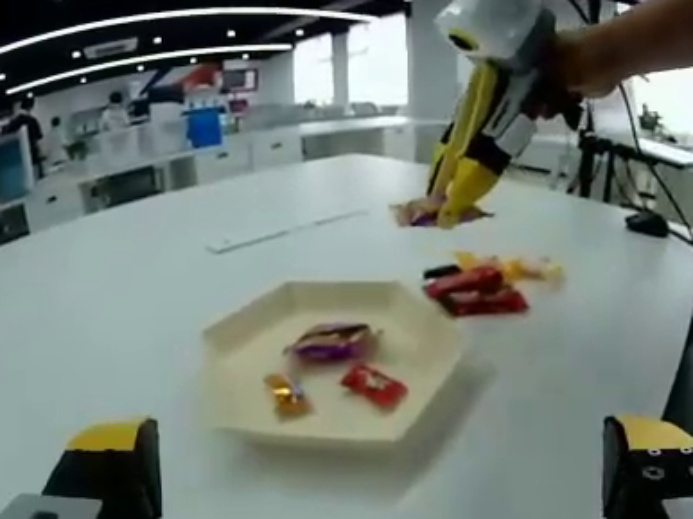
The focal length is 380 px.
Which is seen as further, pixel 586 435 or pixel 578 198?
pixel 578 198

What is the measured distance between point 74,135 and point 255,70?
3.33 m

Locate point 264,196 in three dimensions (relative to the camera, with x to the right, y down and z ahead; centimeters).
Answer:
(-19.7, -15.0, 89.1)

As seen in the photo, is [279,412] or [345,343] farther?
[345,343]

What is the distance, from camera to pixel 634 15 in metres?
0.18

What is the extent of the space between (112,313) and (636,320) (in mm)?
611

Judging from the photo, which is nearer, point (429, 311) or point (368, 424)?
point (368, 424)

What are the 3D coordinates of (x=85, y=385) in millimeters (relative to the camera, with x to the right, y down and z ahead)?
(-252, 117, 284)

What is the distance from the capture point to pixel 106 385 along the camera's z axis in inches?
11.25

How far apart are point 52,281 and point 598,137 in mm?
1190

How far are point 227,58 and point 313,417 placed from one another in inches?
276.92

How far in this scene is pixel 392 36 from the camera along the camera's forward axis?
5019mm

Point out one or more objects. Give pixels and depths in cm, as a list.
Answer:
- broad white desk (58,345): 34.1 cm

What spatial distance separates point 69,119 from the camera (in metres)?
4.87

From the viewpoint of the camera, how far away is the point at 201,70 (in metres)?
5.54

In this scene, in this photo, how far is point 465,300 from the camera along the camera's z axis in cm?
37.1

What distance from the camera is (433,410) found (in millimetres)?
255

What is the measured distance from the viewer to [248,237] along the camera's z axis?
620 millimetres
